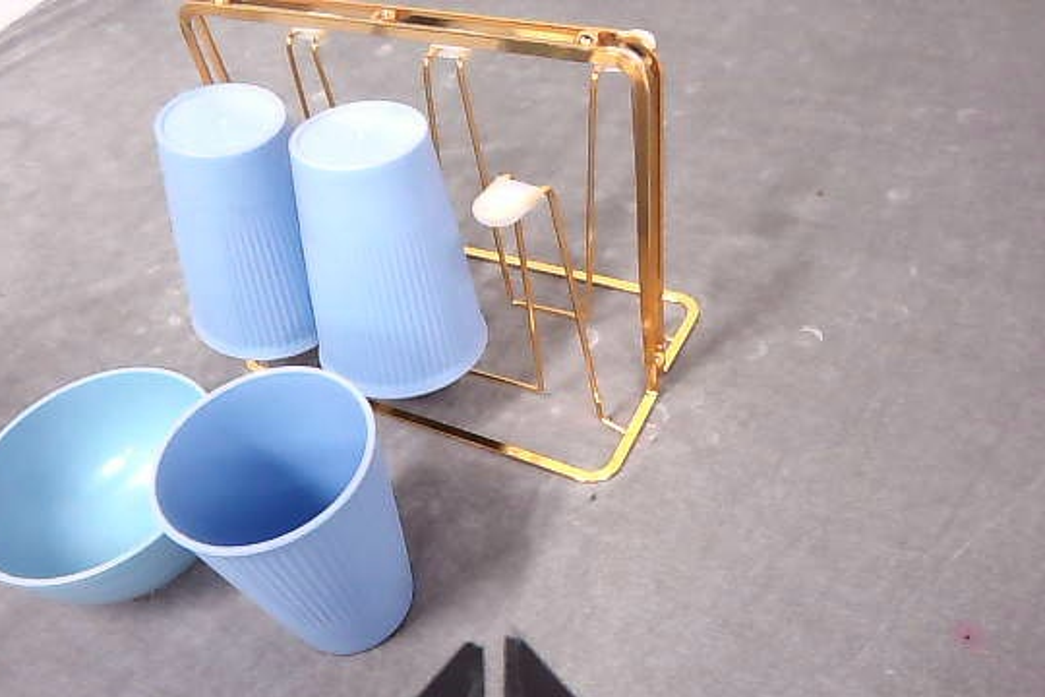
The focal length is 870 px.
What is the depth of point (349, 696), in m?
0.36
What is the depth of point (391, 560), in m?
0.34
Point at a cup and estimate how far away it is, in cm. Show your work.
Position in the image: (291, 508)
Endpoints: (194, 409), (413, 579)
Apparent span = sqrt((413 - 194)^2 + (579 - 409)^2) = 277 px
Physical span ≈ 11.3 cm
Distance from the camera = focal length * physical span / apparent span = 870 * 11.3 / 277 = 35.5 cm
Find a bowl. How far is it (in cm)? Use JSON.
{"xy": [74, 486], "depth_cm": 43.4}
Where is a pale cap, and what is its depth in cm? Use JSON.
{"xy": [504, 200], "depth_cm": 31.1}
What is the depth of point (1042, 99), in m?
0.51
